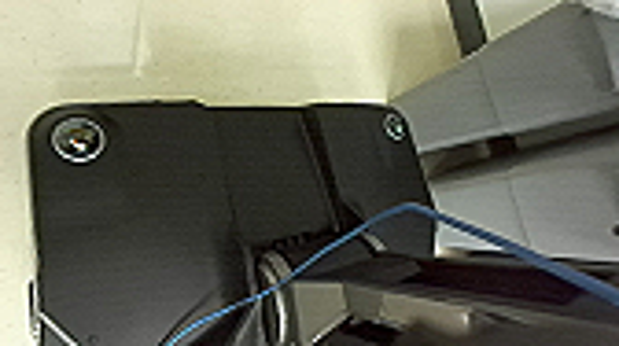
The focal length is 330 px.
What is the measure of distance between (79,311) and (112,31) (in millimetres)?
597

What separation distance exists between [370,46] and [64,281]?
1003mm

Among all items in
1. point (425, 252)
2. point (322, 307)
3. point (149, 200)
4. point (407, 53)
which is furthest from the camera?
point (407, 53)

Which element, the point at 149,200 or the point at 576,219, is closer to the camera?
the point at 149,200

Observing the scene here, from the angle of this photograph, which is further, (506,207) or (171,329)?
(506,207)

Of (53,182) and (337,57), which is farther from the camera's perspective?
(337,57)

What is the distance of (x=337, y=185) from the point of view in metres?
0.577

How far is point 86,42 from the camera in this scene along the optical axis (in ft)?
2.264

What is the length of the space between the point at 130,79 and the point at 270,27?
1.327 ft

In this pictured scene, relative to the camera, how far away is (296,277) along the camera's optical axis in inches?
15.24

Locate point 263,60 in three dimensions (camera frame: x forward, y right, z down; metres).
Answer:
(0.898, -0.123, -0.303)

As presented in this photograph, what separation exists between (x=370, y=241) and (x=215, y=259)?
0.213 metres

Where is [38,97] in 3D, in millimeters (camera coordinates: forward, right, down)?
(632, -512, -143)

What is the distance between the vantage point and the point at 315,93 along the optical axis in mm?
966

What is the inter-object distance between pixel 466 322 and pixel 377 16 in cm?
112.7

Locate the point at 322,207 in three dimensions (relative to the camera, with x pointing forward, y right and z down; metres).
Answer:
(0.582, 0.023, 0.061)

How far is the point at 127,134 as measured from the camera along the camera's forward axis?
44.2 centimetres

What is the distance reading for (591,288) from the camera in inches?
6.10

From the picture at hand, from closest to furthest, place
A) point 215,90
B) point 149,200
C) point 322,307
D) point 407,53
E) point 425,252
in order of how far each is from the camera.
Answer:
point 322,307
point 149,200
point 425,252
point 215,90
point 407,53

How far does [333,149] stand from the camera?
1.955ft

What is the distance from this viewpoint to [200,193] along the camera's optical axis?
462 millimetres

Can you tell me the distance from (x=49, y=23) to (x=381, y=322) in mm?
810

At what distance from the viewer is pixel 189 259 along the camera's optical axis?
0.436m
